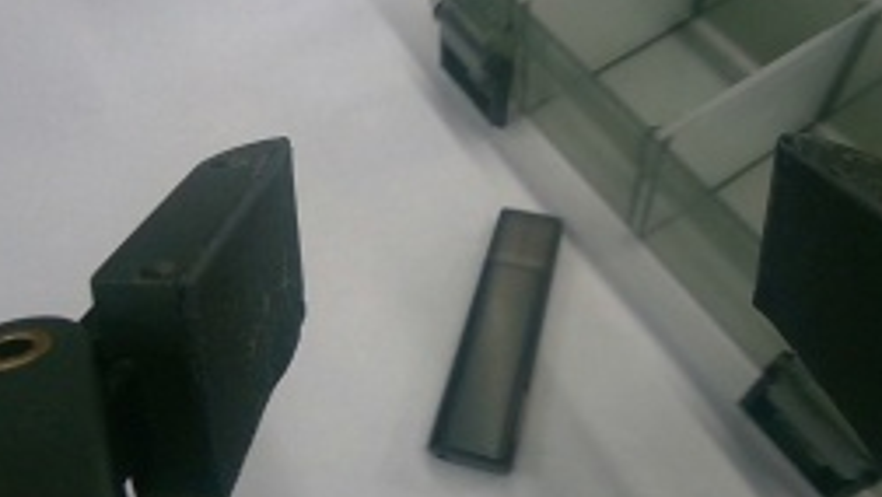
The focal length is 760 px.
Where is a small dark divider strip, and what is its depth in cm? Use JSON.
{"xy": [498, 341], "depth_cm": 16.7}
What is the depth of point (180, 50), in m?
0.228
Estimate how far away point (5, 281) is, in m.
0.189
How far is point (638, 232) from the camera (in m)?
0.182
